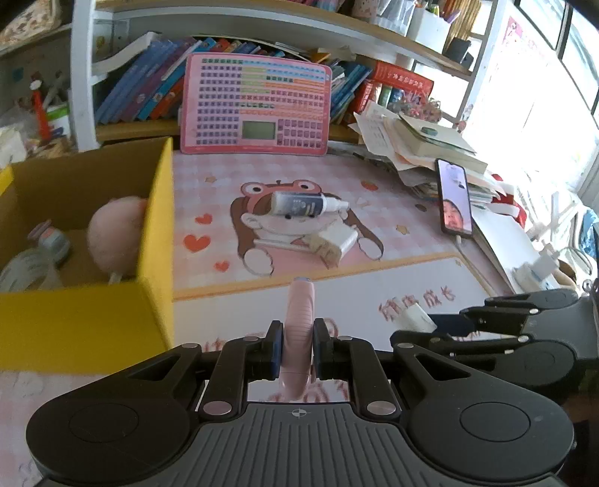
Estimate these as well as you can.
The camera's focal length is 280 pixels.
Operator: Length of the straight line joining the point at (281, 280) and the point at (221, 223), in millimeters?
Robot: 121 mm
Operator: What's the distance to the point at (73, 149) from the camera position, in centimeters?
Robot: 44.7 cm
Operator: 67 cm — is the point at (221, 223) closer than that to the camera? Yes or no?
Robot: yes
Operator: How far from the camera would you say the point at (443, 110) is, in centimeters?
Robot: 68.5 cm
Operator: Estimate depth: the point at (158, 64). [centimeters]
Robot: 43.0 cm
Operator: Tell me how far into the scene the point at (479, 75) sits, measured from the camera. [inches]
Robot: 21.2 in
